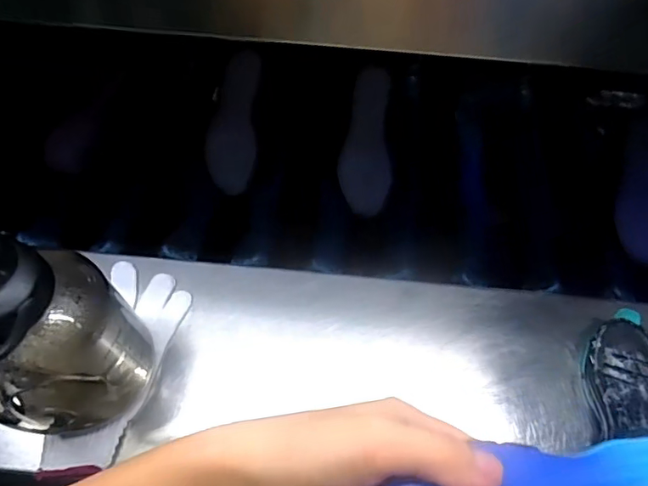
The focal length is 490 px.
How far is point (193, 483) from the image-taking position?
20.6cm

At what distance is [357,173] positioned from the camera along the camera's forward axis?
67.6 cm

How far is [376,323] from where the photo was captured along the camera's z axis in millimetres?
540

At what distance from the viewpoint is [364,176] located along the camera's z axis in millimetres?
675

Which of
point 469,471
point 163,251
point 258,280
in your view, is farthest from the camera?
point 163,251

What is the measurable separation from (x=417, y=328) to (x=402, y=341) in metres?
0.02

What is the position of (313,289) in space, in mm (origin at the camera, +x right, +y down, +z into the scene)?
(-11, 52, 556)

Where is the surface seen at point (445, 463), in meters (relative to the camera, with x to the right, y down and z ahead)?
(0.046, 0.084, 0.186)

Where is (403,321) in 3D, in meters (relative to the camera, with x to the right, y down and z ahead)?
(0.088, 0.087, 0.539)

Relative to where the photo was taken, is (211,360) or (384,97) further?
(384,97)

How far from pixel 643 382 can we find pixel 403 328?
0.821 feet

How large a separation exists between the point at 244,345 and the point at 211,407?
2.69 inches

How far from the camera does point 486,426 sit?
48.8 centimetres

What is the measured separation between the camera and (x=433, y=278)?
2.029 ft

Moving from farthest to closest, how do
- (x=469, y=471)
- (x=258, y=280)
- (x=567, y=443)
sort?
(x=258, y=280), (x=567, y=443), (x=469, y=471)

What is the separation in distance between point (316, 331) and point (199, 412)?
0.14m

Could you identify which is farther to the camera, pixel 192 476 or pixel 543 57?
pixel 543 57

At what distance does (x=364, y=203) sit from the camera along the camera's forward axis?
0.67 m

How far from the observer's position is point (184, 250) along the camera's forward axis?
2.123 feet

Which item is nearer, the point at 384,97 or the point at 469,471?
the point at 469,471

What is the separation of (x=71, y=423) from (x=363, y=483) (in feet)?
1.22

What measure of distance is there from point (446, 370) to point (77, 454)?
1.194ft

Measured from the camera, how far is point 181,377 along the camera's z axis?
1.705 ft
